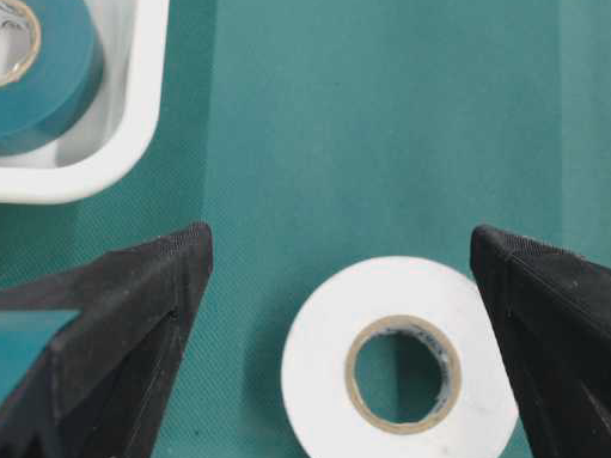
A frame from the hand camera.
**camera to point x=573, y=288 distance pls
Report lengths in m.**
Approximately 0.111 metres.

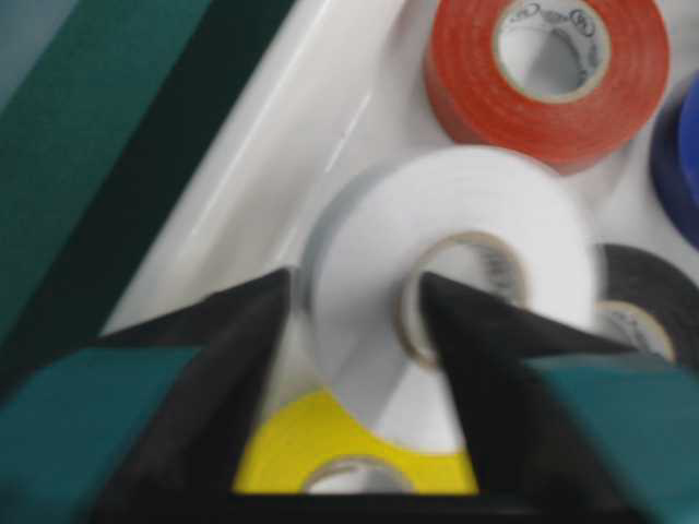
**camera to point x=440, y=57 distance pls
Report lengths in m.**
Approximately 0.214 metres.

